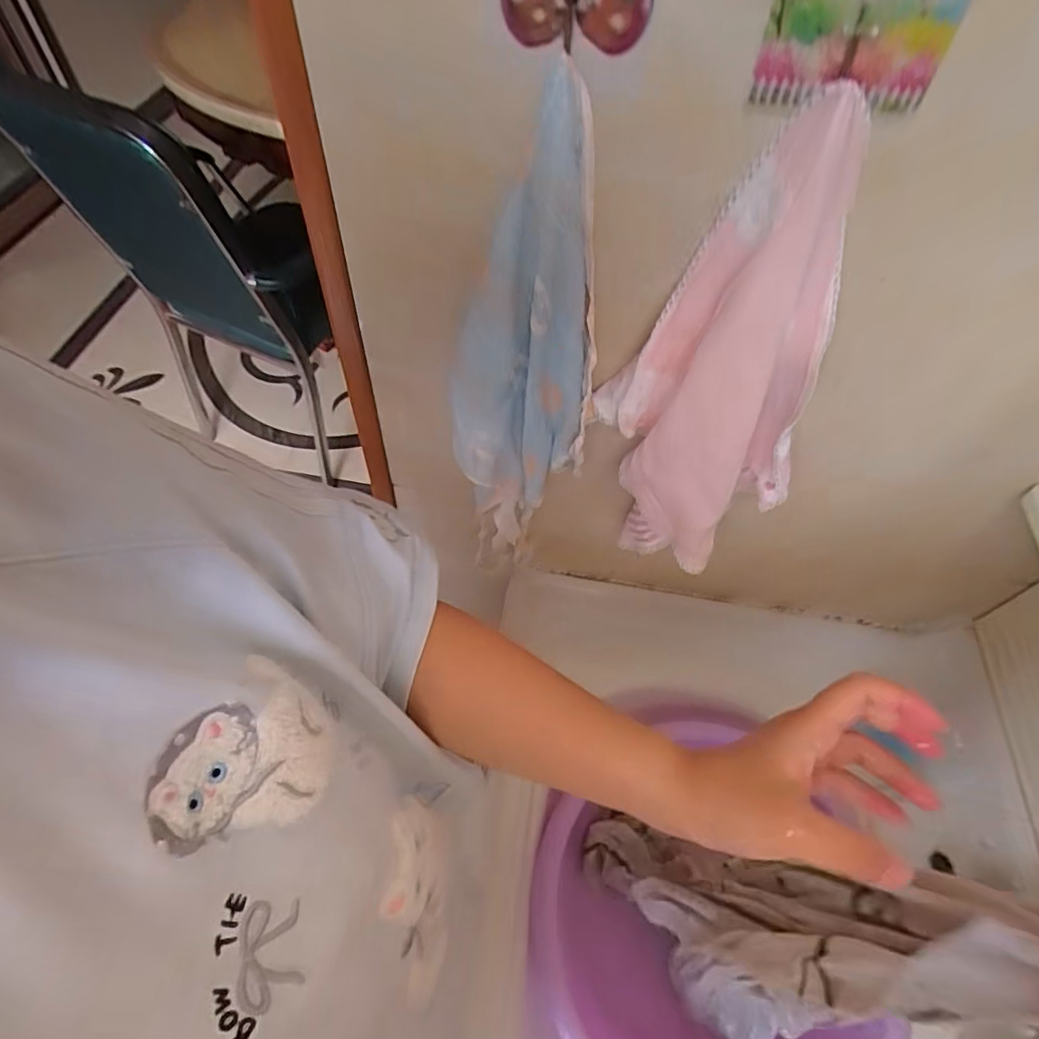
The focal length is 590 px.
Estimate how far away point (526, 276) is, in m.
0.381
